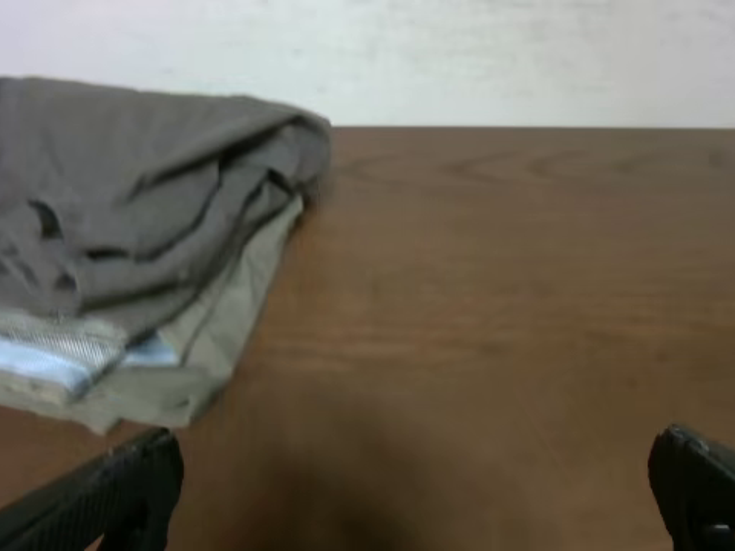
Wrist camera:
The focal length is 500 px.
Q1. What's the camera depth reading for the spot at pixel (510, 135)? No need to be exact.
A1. ~23 inches

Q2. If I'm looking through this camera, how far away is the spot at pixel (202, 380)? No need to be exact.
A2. ~12 inches

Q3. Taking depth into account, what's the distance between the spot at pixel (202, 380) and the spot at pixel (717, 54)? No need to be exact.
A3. ~27 inches

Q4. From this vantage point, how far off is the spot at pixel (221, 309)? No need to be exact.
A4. ~13 inches

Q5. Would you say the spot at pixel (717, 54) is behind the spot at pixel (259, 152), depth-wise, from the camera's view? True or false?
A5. True

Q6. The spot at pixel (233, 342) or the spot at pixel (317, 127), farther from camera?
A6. The spot at pixel (317, 127)

